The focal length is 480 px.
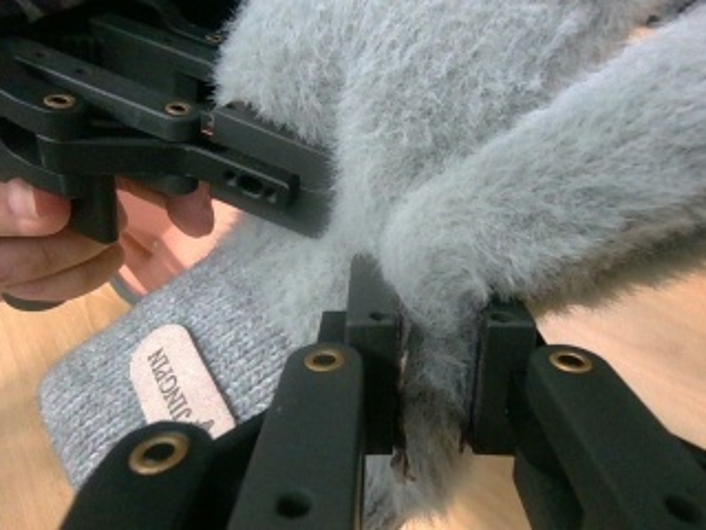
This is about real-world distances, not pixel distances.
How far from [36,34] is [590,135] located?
0.140 metres

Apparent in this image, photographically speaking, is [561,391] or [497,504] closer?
[561,391]

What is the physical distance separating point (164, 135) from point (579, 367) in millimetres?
95

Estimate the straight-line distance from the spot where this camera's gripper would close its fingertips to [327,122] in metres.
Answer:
0.044

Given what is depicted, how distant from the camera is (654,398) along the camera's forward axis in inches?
9.04

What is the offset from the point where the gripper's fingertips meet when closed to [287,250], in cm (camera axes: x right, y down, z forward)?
(-3.2, -1.1, 2.6)

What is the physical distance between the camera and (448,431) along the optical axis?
8.7cm

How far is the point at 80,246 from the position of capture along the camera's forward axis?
164mm

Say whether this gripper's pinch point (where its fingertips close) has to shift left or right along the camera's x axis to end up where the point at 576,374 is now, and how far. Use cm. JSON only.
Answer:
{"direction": "right", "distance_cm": 1.8}

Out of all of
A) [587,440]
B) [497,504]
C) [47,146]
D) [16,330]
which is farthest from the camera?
[16,330]

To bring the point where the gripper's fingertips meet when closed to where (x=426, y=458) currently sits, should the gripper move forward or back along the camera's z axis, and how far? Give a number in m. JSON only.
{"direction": "back", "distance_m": 0.024}

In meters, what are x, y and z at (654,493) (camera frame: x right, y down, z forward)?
(0.028, 0.022, 0.044)

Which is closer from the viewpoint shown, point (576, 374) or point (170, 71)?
point (576, 374)

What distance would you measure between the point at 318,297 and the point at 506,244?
0.066m

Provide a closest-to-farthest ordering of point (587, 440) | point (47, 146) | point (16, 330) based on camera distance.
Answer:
point (587, 440) < point (47, 146) < point (16, 330)

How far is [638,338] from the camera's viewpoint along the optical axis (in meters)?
0.248

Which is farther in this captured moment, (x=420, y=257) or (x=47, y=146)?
(x=47, y=146)

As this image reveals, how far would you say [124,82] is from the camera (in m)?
0.114

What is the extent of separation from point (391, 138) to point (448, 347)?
0.042m

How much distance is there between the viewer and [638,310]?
256mm

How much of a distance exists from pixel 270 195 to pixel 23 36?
7.6 centimetres

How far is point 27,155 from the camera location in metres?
0.110

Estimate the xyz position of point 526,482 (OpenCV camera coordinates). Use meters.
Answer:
(0.026, 0.032, 0.070)

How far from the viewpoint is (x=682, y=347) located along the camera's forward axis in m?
0.238

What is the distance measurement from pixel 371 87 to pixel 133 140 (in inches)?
2.12

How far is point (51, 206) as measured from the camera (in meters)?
0.126

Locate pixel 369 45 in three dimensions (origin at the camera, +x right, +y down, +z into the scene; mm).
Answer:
(4, -48, 104)
